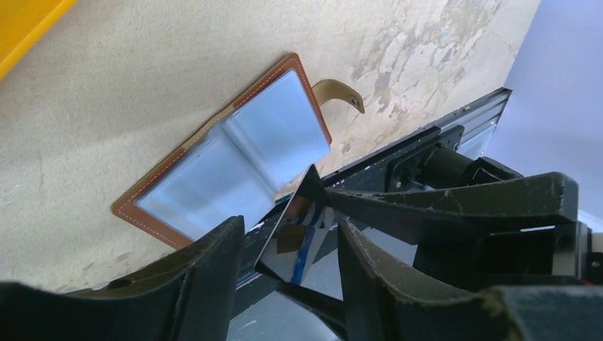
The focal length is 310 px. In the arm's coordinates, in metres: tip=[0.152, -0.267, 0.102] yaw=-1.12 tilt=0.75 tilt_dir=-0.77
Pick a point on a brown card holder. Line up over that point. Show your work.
Brown card holder: at (329, 89)
Going straight down, the gripper lands at: (207, 153)
Error right in the image: about 0.117 m
Error up in the image: about 0.016 m
Image right, in the arm's axes = (cos(yaw), sin(yaw)) = (cos(-1.12), sin(-1.12)) = (0.436, -0.900)
Image up, in the arm's axes = (-sin(yaw), cos(yaw)) = (0.900, 0.436)
Move = error right * image right + error up * image up = 0.117 * (0.436, -0.900) + 0.016 * (0.900, 0.436) = (0.065, -0.098) m
New position = tip + move = (0.152, -0.267) + (0.065, -0.098) = (0.217, -0.365) m
Distance to move = sqrt(0.065^2 + (-0.098)^2) = 0.118 m
Lined up already (within 0.02 m)? 0.118 >= 0.02, so no
